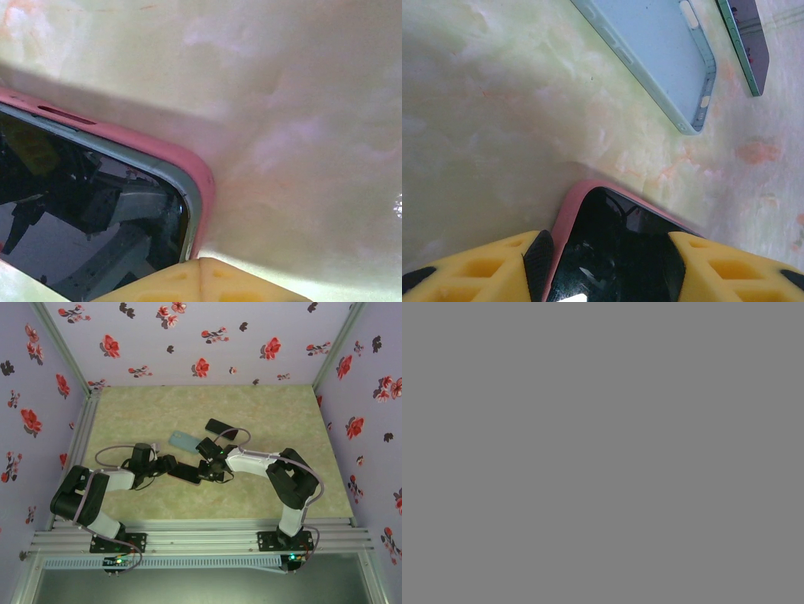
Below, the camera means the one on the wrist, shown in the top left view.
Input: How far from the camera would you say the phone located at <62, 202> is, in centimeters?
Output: 10.0 cm
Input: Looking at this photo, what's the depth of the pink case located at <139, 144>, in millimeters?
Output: 89 mm
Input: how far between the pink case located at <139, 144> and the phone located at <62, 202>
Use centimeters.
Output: 3.7 cm
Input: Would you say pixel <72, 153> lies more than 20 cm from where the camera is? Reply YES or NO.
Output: NO
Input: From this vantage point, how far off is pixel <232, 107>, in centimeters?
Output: 8.4 cm
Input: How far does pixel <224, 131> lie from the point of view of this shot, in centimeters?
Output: 8.7 cm
